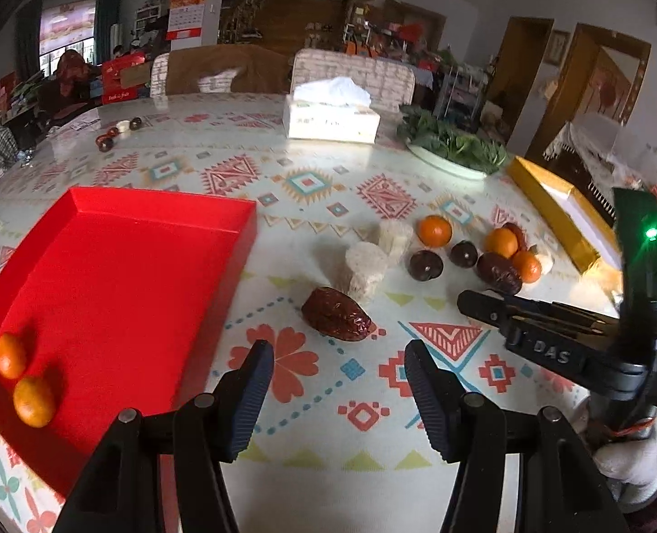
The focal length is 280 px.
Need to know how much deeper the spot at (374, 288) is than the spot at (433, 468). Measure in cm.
6.5
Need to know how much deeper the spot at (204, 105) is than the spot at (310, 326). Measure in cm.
31.0
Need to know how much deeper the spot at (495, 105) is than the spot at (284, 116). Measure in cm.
230.8
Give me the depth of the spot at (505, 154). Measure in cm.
39.1
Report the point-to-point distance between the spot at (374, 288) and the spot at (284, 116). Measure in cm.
34.2
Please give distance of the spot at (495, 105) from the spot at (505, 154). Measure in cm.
352.2
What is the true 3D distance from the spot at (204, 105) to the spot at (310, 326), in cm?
56.5
